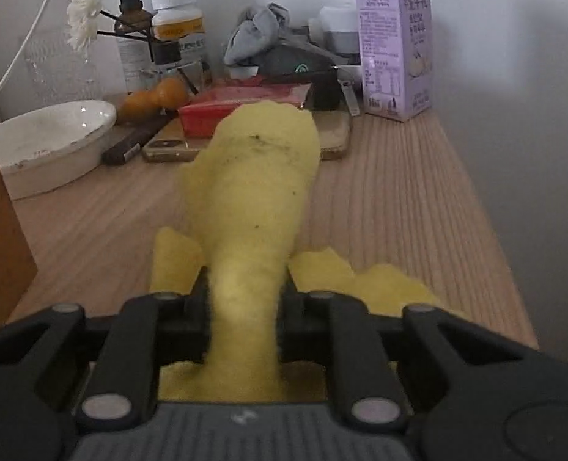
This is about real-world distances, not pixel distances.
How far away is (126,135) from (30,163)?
93 mm

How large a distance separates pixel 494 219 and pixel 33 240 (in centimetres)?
48.5

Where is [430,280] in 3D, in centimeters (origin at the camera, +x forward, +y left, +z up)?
(18.1, -5.9, -2.1)

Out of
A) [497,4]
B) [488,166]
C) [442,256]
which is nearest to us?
[442,256]

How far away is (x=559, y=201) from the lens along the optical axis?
0.488 meters

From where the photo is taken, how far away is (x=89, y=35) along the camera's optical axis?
1.135 ft

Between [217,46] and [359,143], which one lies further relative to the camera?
[217,46]

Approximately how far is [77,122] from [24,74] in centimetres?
21.9

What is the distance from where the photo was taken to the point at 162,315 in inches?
3.50

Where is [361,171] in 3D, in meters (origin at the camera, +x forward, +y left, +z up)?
(0.270, -0.046, 0.034)

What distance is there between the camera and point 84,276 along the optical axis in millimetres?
202

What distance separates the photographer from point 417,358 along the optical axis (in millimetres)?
80

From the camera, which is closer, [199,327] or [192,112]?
[199,327]

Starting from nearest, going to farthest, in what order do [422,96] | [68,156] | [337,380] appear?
[337,380] < [68,156] < [422,96]

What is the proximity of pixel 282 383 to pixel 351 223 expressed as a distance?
0.465 feet

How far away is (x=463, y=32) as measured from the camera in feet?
1.329

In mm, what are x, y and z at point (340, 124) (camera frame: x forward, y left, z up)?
(312, -40, 72)

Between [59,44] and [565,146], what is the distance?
0.540m

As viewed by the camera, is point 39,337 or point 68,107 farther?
point 68,107

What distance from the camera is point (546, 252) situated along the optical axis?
0.529m

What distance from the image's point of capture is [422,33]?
0.308 meters

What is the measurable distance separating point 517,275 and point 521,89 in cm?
25.1

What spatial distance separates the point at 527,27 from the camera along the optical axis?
15.31 inches
